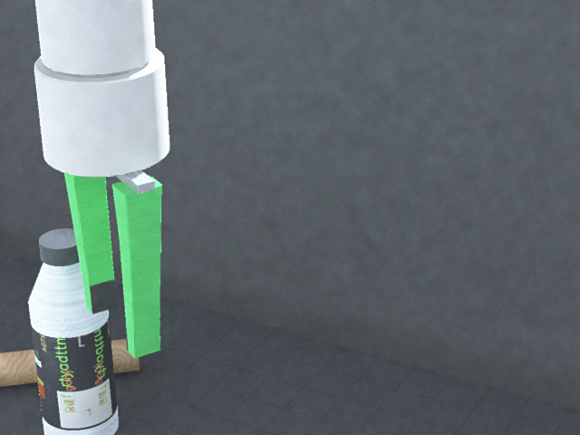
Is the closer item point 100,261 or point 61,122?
point 61,122

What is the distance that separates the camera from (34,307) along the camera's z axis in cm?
91.1

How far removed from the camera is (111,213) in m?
1.21

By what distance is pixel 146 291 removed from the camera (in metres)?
0.80

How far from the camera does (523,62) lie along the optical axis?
0.95 meters

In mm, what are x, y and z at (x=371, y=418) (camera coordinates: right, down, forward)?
(58, 144, 975)

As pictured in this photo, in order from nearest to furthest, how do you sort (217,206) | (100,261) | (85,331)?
(100,261)
(85,331)
(217,206)

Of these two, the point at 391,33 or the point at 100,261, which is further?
the point at 391,33

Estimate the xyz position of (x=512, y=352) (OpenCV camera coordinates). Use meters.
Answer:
(0.173, 0.105, 1.056)

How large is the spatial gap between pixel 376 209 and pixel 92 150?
0.36 metres

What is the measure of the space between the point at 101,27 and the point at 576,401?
51.1 centimetres

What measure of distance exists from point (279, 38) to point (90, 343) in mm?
286

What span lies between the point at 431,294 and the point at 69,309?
0.31m

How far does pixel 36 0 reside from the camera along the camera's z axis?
74.1cm

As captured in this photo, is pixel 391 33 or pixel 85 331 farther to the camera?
pixel 391 33

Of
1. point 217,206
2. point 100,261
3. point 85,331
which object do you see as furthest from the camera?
point 217,206

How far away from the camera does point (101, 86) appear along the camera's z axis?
0.74 m

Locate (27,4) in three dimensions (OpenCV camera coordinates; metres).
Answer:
(-0.223, -0.182, 1.158)

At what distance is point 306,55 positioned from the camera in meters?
1.04

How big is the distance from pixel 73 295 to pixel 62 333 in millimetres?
27

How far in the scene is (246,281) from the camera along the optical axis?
1161 millimetres

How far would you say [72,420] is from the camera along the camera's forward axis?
938 mm

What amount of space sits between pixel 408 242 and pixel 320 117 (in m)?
0.12
